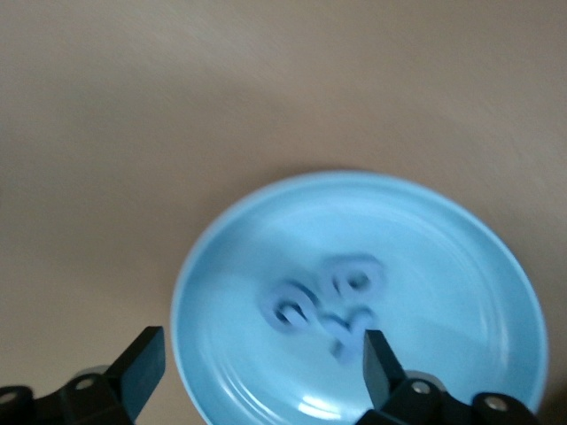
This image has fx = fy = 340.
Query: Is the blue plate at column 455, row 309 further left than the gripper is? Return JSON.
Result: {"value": false}
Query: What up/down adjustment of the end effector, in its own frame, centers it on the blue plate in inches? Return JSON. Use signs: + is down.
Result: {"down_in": -0.4}
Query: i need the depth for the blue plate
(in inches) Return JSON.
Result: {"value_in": 7.3}
